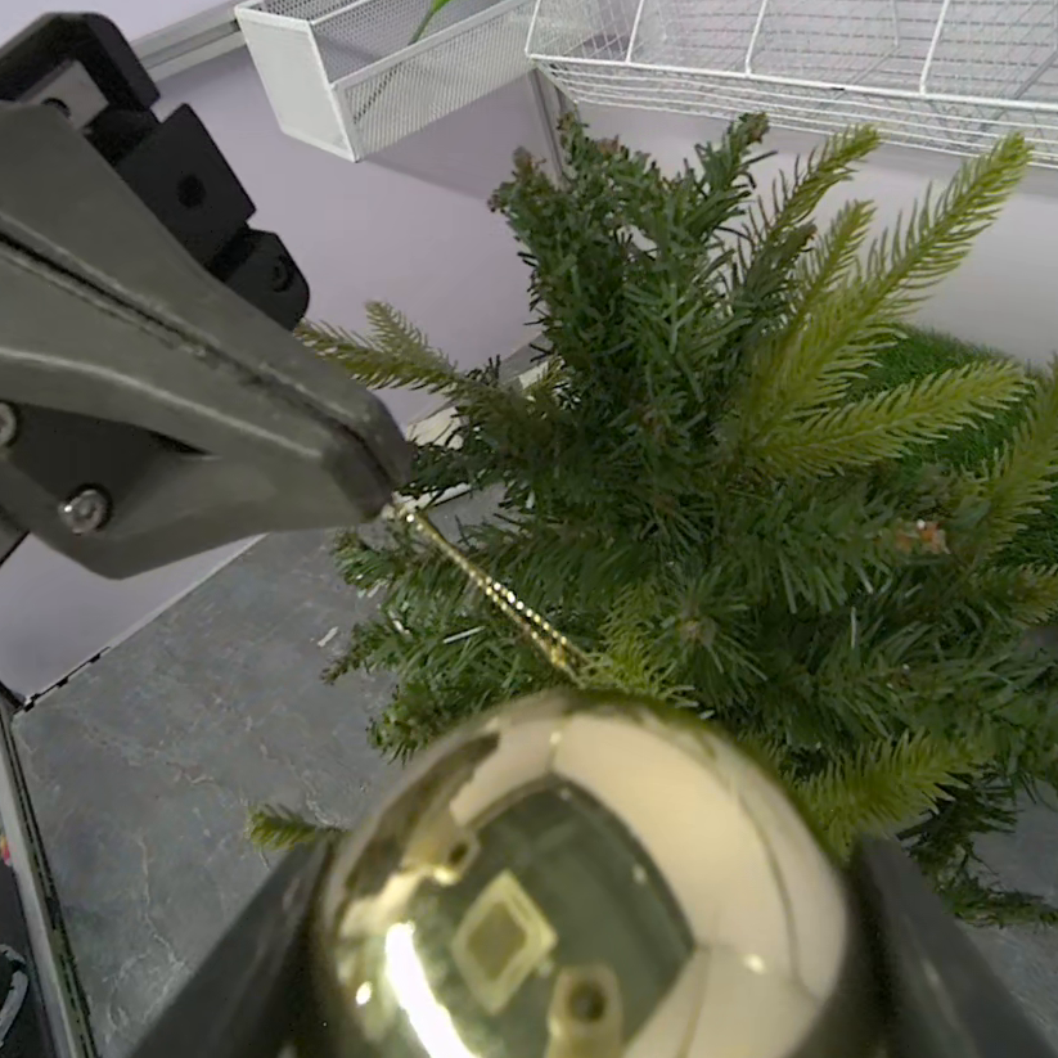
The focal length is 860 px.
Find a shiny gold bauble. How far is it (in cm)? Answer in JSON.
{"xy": [593, 1005], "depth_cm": 6.6}
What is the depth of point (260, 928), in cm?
7.4
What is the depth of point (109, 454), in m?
0.121
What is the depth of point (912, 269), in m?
0.247
